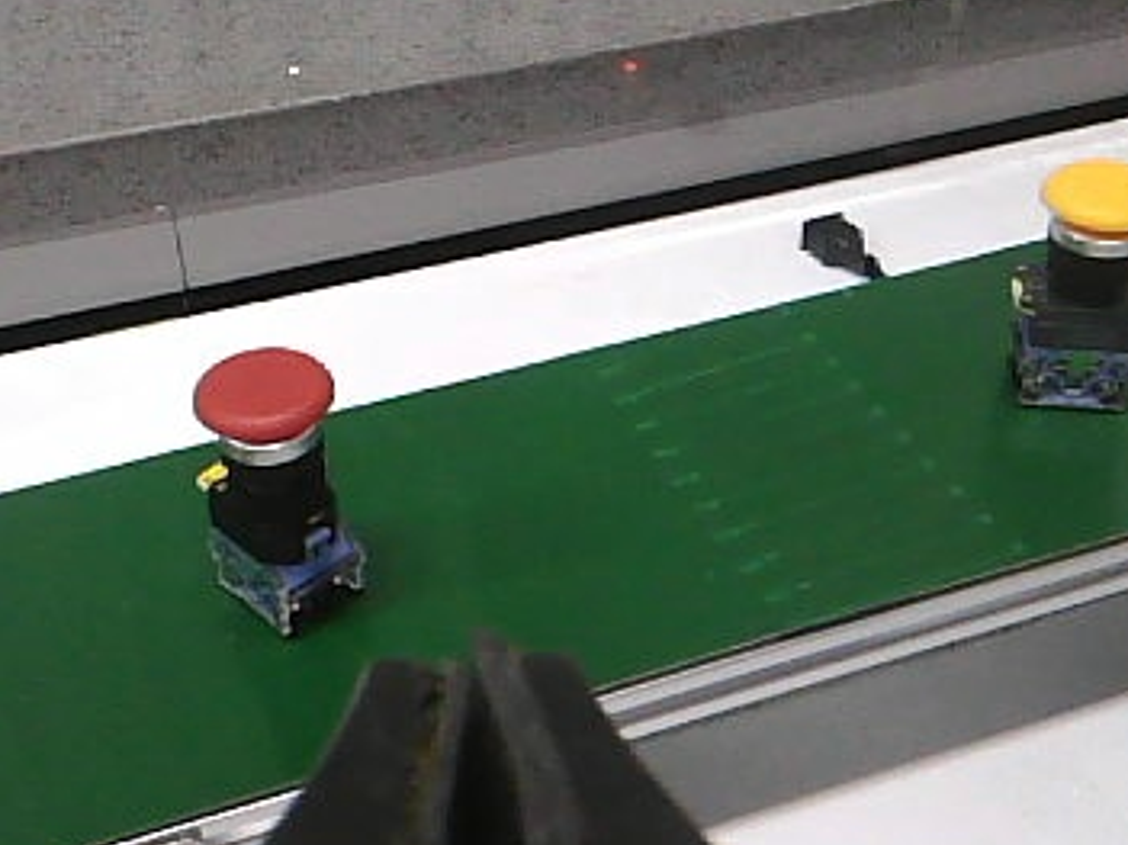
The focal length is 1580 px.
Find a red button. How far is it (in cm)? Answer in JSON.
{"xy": [268, 393], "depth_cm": 41.7}
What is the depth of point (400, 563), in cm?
47.1
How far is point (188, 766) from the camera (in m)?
0.414
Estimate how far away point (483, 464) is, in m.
0.508
